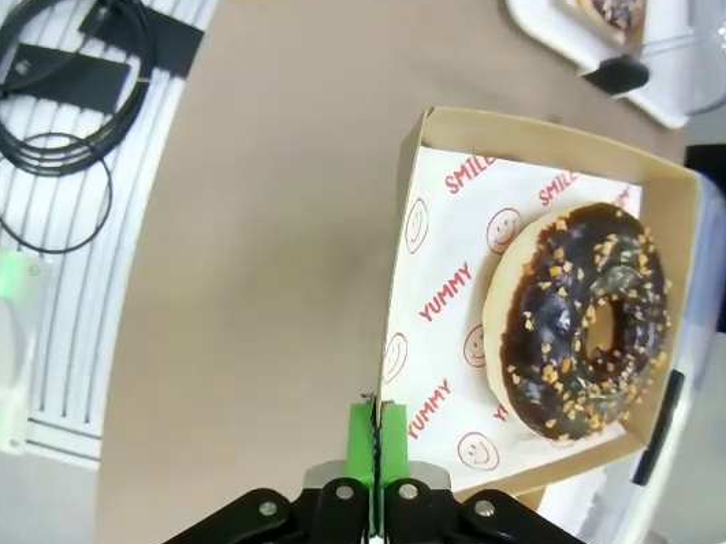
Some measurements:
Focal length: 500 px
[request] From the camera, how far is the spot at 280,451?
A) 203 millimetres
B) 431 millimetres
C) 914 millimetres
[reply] B
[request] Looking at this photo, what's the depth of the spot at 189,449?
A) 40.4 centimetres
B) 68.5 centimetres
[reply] A
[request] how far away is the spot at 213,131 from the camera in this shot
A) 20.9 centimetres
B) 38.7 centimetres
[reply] B
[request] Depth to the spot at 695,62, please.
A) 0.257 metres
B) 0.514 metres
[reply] B
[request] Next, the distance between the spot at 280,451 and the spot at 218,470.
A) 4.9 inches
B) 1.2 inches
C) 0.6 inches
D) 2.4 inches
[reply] D
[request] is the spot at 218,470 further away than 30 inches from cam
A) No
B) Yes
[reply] A
